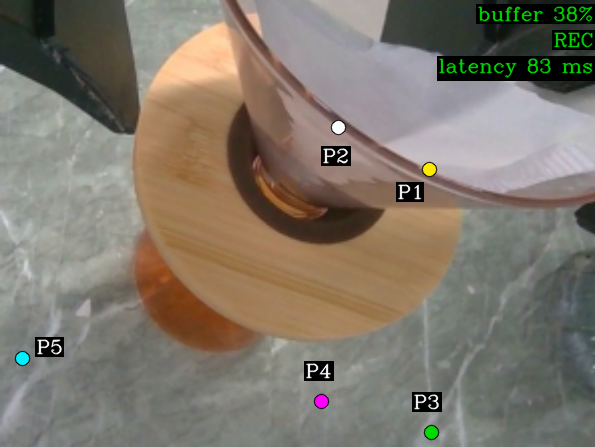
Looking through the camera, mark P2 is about 10.0 cm away.
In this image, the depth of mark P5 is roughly 26.2 cm.
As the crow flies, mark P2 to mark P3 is 27.9 cm.
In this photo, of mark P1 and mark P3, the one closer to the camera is mark P1.
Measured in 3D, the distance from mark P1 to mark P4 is 23.9 cm.
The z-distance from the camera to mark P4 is 31.4 cm.
